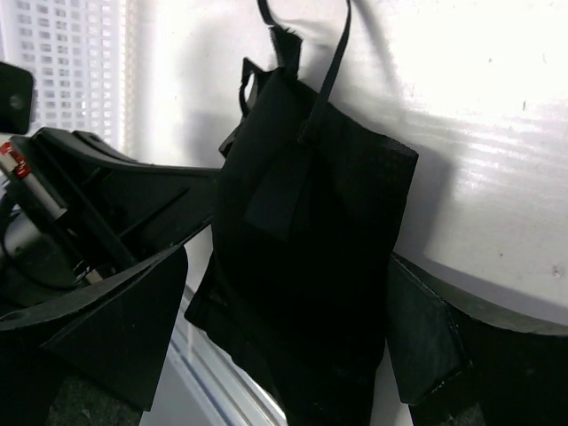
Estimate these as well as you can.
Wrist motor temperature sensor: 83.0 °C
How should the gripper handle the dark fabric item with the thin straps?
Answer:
Grip it gently, avoiding snagging the straps.
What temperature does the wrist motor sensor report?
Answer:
83.0 °C
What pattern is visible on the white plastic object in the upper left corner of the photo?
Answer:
It has a regular grid of small openings.
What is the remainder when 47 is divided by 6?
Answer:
The remainder is 5.
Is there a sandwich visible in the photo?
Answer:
No, there is not.
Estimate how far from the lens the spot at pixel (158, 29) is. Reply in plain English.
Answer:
Depth: 12.0 in.
